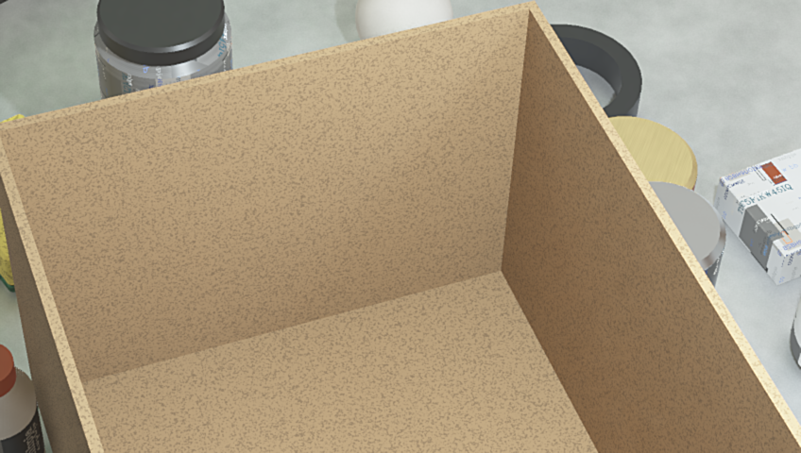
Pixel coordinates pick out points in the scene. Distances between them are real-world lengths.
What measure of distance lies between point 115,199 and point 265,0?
371 mm

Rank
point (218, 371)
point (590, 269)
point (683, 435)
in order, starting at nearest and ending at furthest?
point (683, 435)
point (590, 269)
point (218, 371)

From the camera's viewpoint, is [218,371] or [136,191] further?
[218,371]

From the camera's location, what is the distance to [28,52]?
1.32m

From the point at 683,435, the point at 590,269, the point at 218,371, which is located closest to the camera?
the point at 683,435

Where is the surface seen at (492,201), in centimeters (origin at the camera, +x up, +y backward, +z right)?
(1.5, -114.4, 5.5)

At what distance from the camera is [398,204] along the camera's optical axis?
1.11m

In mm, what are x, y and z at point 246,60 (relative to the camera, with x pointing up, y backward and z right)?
(114, -1320, -106)

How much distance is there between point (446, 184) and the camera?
43.96 inches

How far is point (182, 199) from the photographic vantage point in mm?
1045

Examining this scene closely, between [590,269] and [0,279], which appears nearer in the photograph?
[590,269]

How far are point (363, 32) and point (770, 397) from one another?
0.51 m

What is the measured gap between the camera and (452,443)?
1.11 metres

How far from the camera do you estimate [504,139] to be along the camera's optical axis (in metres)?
1.11

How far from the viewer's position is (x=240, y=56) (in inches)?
52.10

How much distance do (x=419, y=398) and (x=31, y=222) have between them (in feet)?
0.84

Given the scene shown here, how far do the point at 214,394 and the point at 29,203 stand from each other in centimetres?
18.4

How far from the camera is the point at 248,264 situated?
3.625ft

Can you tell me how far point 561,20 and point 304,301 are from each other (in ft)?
1.09

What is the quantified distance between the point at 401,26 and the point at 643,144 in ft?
0.59

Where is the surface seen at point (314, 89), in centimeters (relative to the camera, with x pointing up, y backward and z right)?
(7.3, -102.0, -4.6)

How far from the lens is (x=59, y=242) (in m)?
1.03
